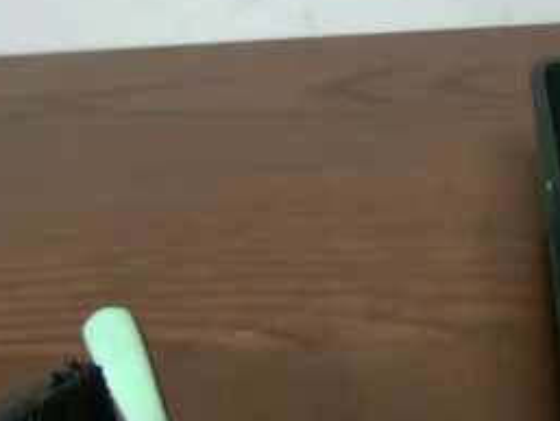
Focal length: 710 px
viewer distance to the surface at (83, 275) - 39.9 cm.
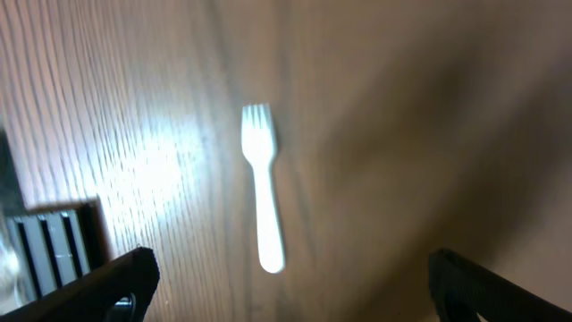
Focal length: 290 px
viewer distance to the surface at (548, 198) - 30.0 cm.
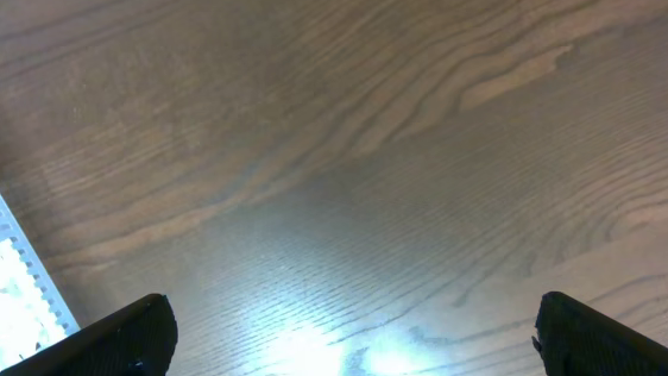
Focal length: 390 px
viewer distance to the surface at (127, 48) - 36.4 cm.
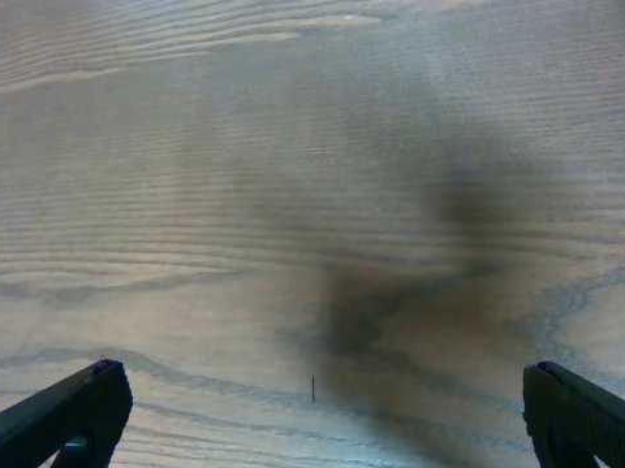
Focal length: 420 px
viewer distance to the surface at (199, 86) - 32.7 cm.
